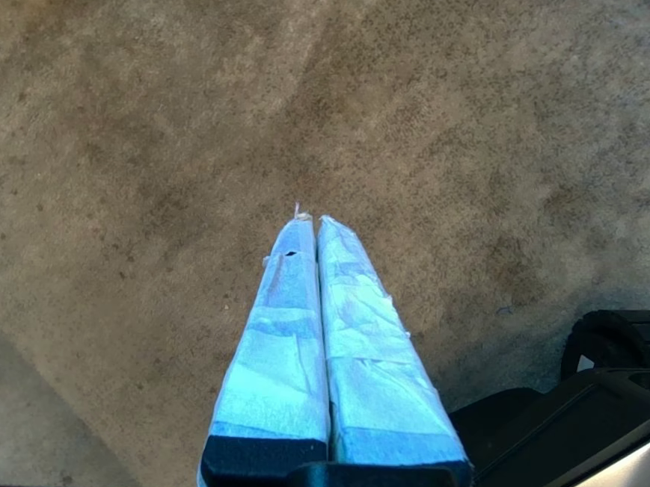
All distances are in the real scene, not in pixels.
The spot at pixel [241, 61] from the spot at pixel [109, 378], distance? 373 mm.
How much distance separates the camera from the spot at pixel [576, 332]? 538 mm.
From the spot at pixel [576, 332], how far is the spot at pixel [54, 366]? 571 mm.
